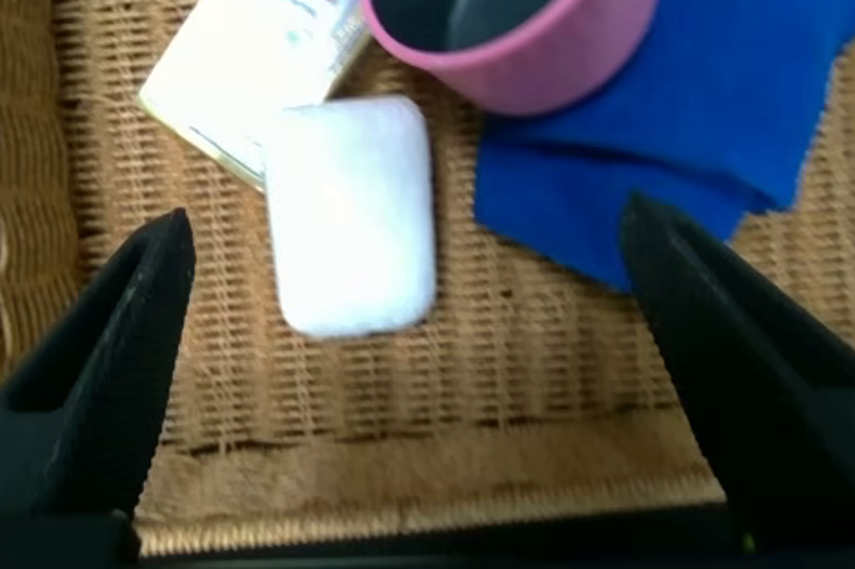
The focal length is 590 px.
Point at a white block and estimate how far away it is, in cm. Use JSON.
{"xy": [346, 148], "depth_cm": 21.0}
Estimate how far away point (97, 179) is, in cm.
23.8
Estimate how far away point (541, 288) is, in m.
0.24
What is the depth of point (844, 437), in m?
0.07
